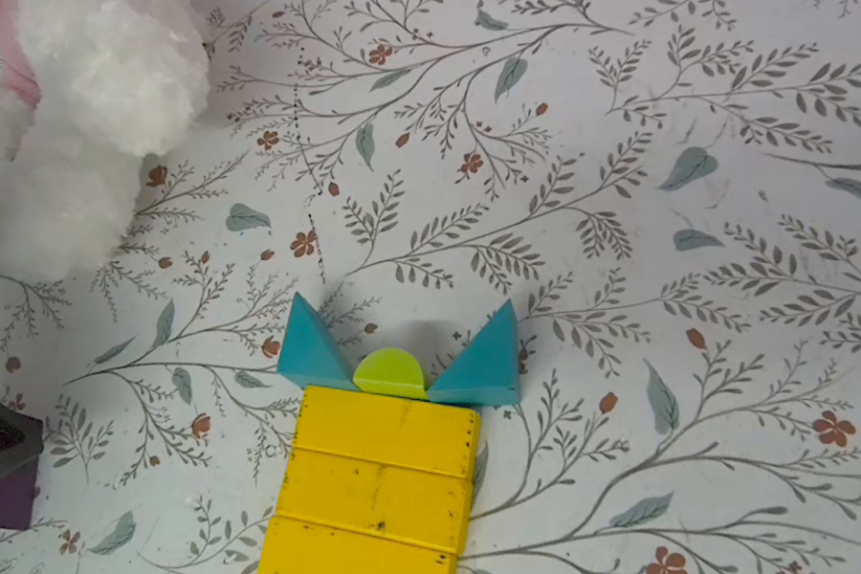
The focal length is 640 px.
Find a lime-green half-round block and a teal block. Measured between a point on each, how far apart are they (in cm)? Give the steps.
Lime-green half-round block: at (386, 373), depth: about 30.3 cm
Teal block: at (475, 382), depth: about 29.1 cm
Offset across the image: about 4.1 cm
Depth offset = 30.3 - 29.1 = 1.2 cm
Distance = sqrt(offset across the image^2 + depth offset^2) = sqrt(4.1^2 + 1.2^2) = 4.3 cm
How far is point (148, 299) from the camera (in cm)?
39.2
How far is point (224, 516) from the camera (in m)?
0.33
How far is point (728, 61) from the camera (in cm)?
35.8
